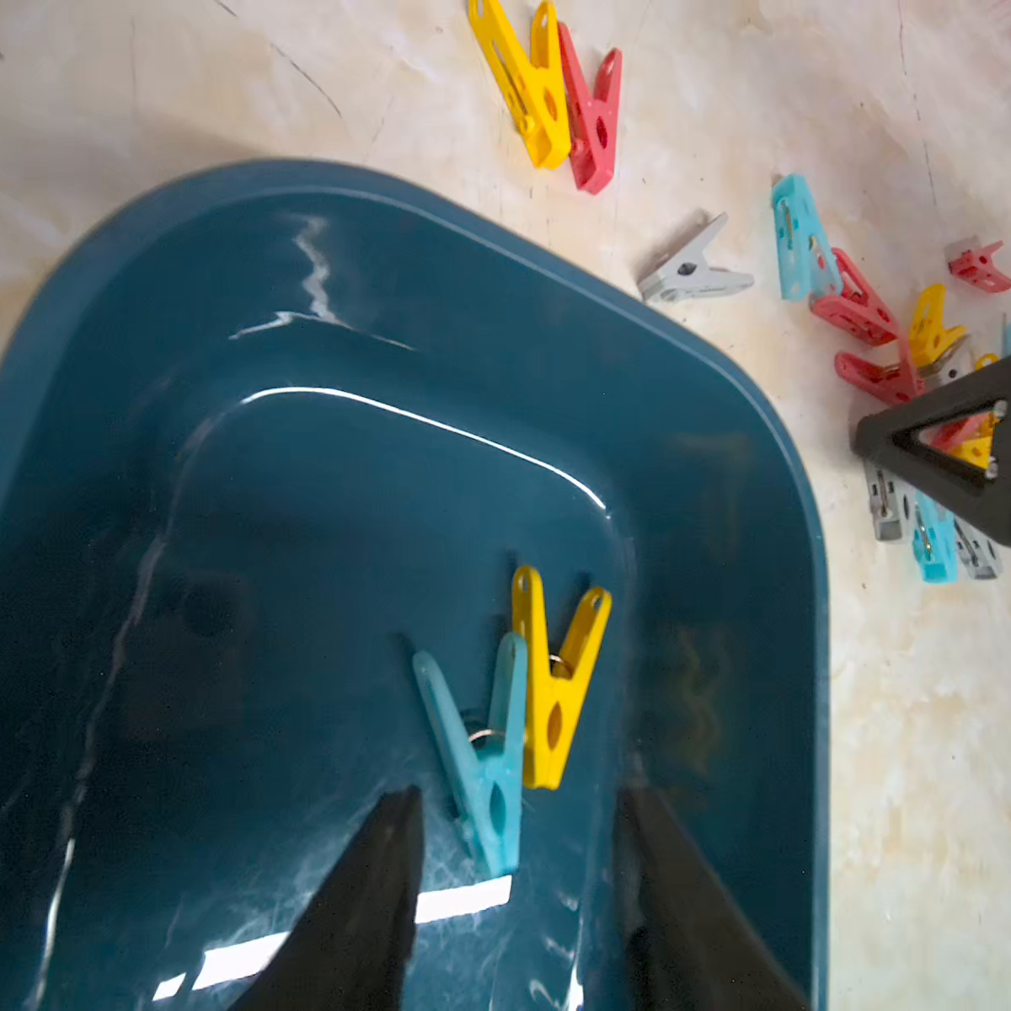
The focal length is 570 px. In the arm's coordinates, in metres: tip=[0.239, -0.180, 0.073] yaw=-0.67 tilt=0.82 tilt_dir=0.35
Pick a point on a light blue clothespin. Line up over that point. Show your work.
Light blue clothespin: at (479, 762)
Going straight down, the gripper lands at: (400, 753)
Offset right in the picture ≈ 0.017 m
Offset up in the picture ≈ -0.002 m
Picture right, in the arm's axes = (cos(yaw), sin(yaw)) = (cos(-0.67), sin(-0.67)) = (0.784, -0.621)
Picture up, in the arm's axes = (-sin(yaw), cos(yaw)) = (0.621, 0.784)
Move = offset right × picture right + offset up × picture up = 0.017 × (0.784, -0.621) + (-0.002) × (0.621, 0.784) = (0.012, -0.012) m
New position = tip + move = (0.239, -0.180) + (0.012, -0.012) = (0.251, -0.192) m
Length of the move = √(0.012² + (-0.012)²) = 0.017 m
Lined up to begin with (within 0.02 m)? 0.017 < 0.02, so yes
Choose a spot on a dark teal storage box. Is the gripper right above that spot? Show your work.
Dark teal storage box: at (222, 264)
Going straight down, the gripper lands at: (400, 753)
Offset right in the picture ≈ -0.051 m
Offset up in the picture ≈ 0.087 m
Picture right, in the arm's axes = (cos(yaw), sin(yaw)) = (cos(-0.67), sin(-0.67)) = (0.784, -0.621)
Picture up, in the arm's axes = (-sin(yaw), cos(yaw)) = (0.621, 0.784)
Move = offset right × picture right + offset up × picture up = -0.051 × (0.784, -0.621) + 0.087 × (0.621, 0.784) = (0.014, 0.100) m
New position = tip + move = (0.239, -0.180) + (0.014, 0.100) = (0.253, -0.080) m
Length of the move = √(0.014² + 0.100²) = 0.101 m
Lined up (within 0.02 m)? 0.101 ≥ 0.02, so no
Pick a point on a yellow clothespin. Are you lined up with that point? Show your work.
Yellow clothespin: at (560, 682)
Going straight down, the gripper lands at: (400, 753)
Offset right in the picture ≈ 0.042 m
Offset up in the picture ≈ 0.015 m
Picture right, in the arm's axes = (cos(yaw), sin(yaw)) = (cos(-0.67), sin(-0.67)) = (0.784, -0.621)
Picture up, in the arm's axes = (-sin(yaw), cos(yaw)) = (0.621, 0.784)
Move = offset right × picture right + offset up × picture up = 0.042 × (0.784, -0.621) + 0.015 × (0.621, 0.784) = (0.042, -0.014) m
New position = tip + move = (0.239, -0.180) + (0.042, -0.014) = (0.281, -0.194) m
Length of the move = √(0.042² + (-0.014)²) = 0.044 m
Lined up (within 0.02 m)? 0.044 ≥ 0.02, so no
